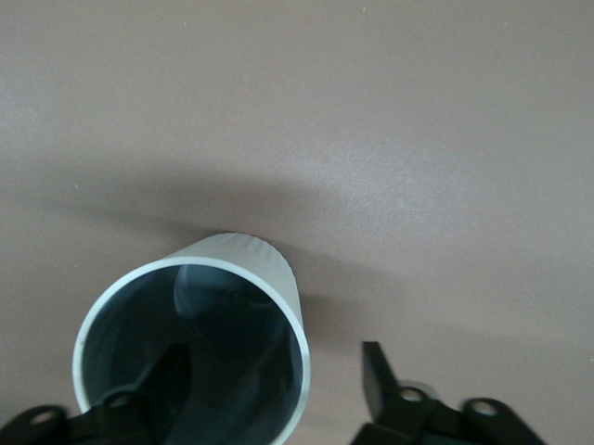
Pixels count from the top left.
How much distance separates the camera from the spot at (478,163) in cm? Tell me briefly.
The depth is 20.8cm.
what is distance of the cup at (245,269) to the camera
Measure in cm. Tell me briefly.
The depth is 13.4cm.
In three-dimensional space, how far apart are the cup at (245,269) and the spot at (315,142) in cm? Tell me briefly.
Roughly 10.0cm.
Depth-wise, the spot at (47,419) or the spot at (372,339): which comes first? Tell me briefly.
The spot at (47,419) is nearer the lens.
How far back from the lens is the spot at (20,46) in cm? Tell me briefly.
Roughly 19.7cm from the viewpoint.
